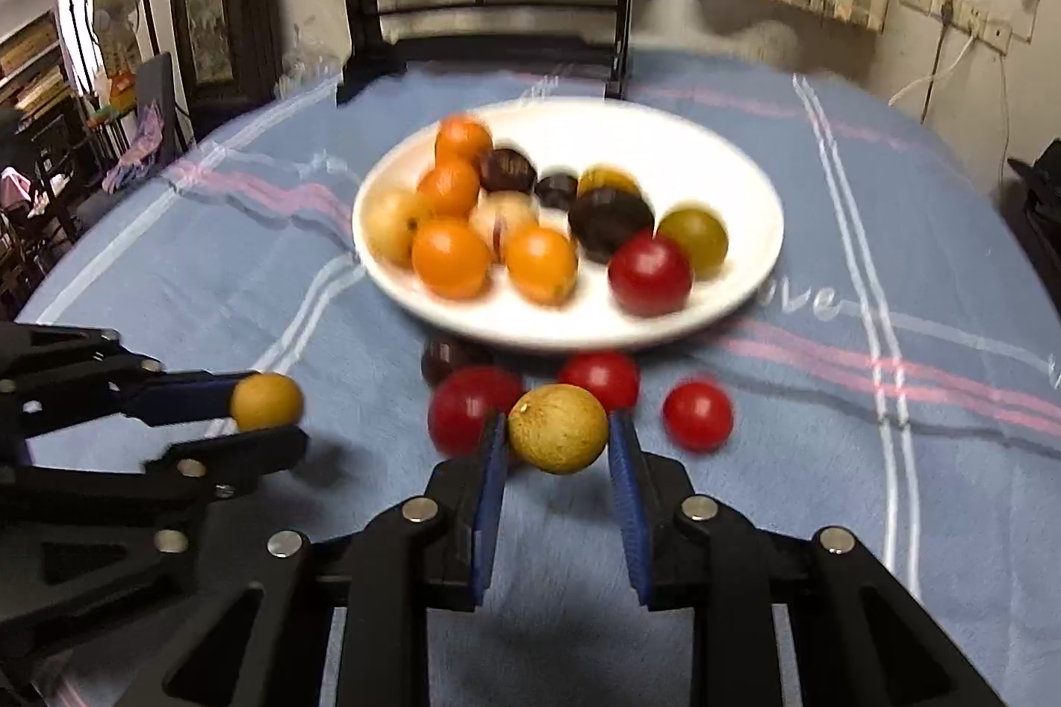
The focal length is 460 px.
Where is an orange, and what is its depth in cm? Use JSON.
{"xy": [452, 261], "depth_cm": 21.0}
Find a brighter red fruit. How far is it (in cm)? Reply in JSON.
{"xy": [469, 396], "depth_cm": 15.6}
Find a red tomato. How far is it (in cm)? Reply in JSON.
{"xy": [697, 413], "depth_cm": 16.6}
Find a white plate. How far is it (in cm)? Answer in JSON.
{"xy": [676, 160], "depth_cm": 31.6}
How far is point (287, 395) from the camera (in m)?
0.13
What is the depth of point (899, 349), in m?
0.20
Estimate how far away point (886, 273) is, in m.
0.24
